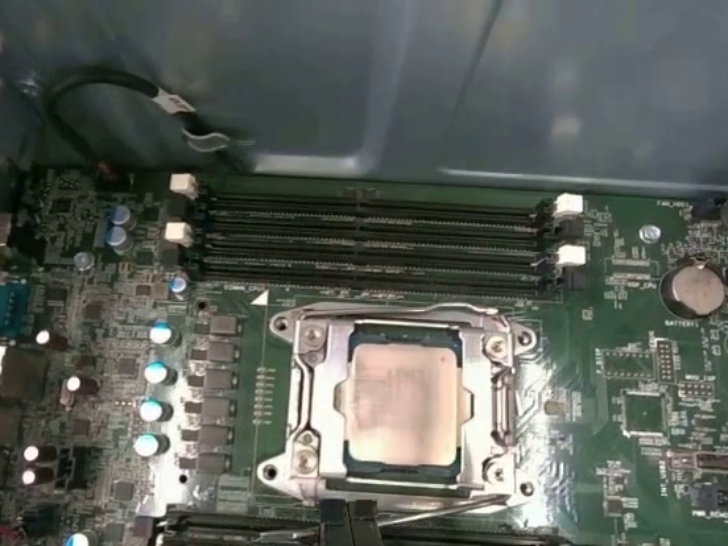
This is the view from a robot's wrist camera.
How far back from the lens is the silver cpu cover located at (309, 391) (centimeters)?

19.4 cm.

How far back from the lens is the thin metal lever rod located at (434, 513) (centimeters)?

18.7 cm.

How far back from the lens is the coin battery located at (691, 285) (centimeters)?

20.0 cm.

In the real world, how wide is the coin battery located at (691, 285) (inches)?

1.0 in.

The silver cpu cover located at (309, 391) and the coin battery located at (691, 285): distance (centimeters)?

15.3 cm.

